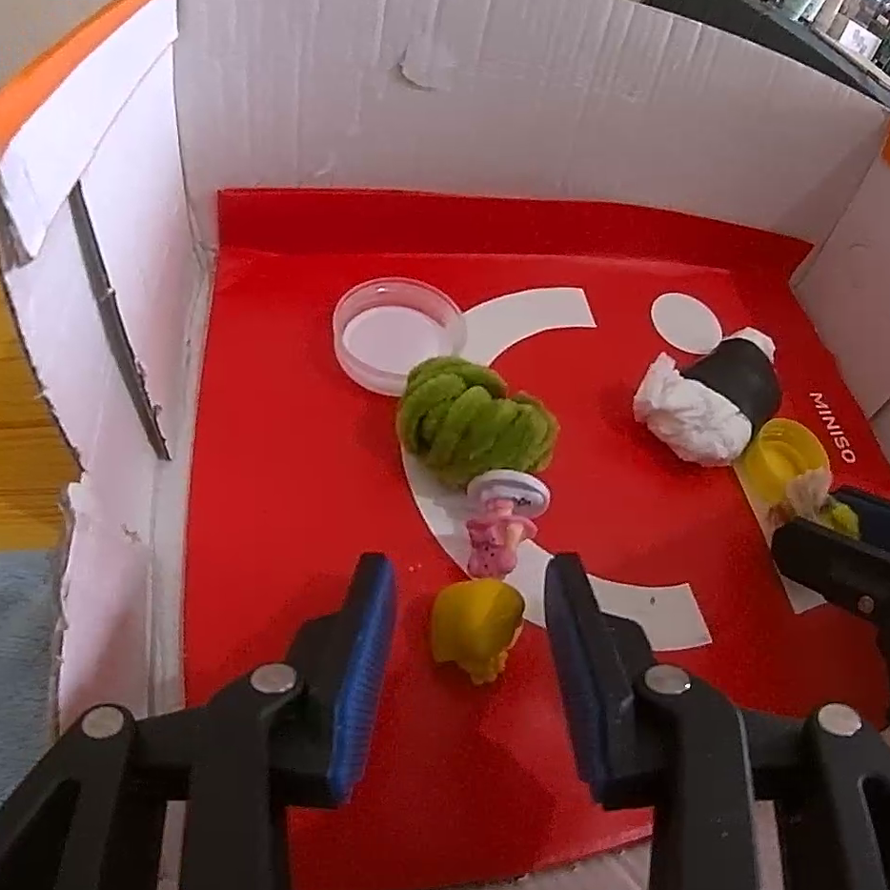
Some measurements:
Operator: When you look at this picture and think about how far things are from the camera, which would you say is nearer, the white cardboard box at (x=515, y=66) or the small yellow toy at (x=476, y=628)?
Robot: The small yellow toy is closer to the camera.
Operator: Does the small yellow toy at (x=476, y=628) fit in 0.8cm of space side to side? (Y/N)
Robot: N
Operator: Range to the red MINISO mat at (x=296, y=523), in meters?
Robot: Somewhere near 0.146m.
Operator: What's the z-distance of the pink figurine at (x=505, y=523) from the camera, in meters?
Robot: 0.137m from the camera.
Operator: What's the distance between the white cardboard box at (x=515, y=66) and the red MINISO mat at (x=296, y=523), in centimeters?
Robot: They're about 15.4cm apart.
